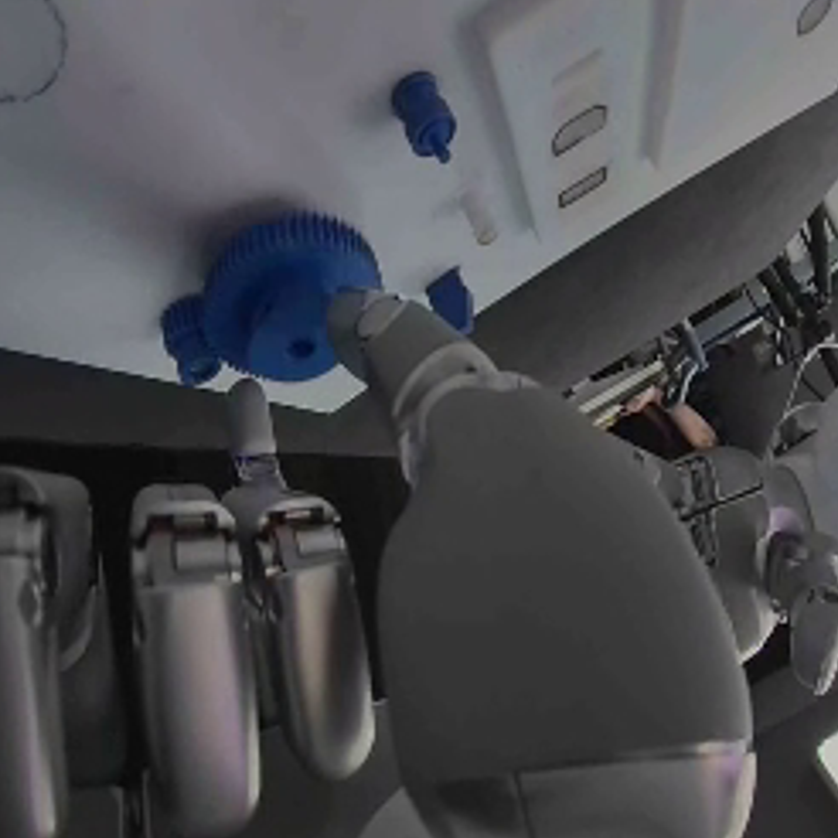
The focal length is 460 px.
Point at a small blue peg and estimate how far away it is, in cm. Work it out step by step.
Pixel: (424, 120)
Edge pixels: (404, 76), (447, 161)
Size in pixels = sqrt((447 - 404)^2 + (161 - 76)^2) = 95 px
Physical size: about 2.3 cm
Distance = focal length * physical size / size in pixels = 460 * 2.3 / 95 = 11.1 cm
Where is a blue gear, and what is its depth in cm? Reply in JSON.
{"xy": [281, 294], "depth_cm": 14.1}
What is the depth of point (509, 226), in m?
0.197
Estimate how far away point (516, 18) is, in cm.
9.6
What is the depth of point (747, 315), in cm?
111.2
